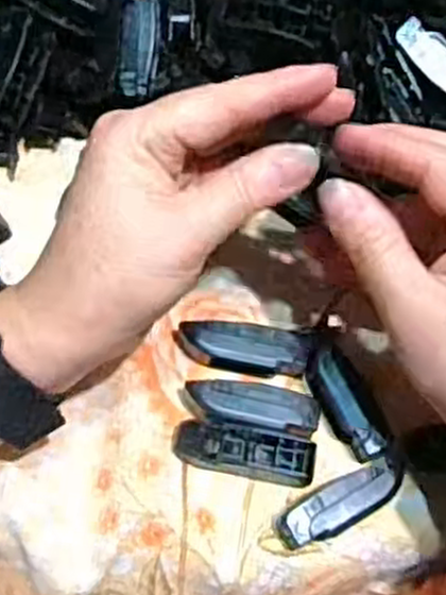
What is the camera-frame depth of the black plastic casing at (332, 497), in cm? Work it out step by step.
Edge pixels: (279, 539), (403, 463)
True span parallel to the image plane: about 5.7 cm
Span in the image = sqrt((403 - 279)^2 + (539 - 463)^2) = 145 px
Focal length: about 840 px
Distance = focal length * true span / span in the image = 840 * 5.7 / 145 = 33.0 cm
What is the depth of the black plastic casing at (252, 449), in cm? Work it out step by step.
Edge pixels: (173, 439), (314, 467)
True span parallel to the image plane: about 5.9 cm
Span in the image = sqrt((314 - 173)^2 + (467 - 439)^2) = 144 px
Distance = focal length * true span / span in the image = 840 * 5.9 / 144 = 34.4 cm
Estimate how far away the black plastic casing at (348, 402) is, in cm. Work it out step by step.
Edge pixels: (316, 348), (378, 457)
True span parallel to the image plane: about 5.2 cm
Span in the image = sqrt((378 - 316)^2 + (457 - 348)^2) = 125 px
Distance = focal length * true span / span in the image = 840 * 5.2 / 125 = 34.9 cm
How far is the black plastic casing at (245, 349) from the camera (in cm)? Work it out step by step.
Edge pixels: (177, 337), (309, 355)
True span parallel to the image plane: about 5.7 cm
Span in the image = sqrt((309 - 177)^2 + (355 - 337)^2) = 133 px
Distance = focal length * true span / span in the image = 840 * 5.7 / 133 = 36.0 cm
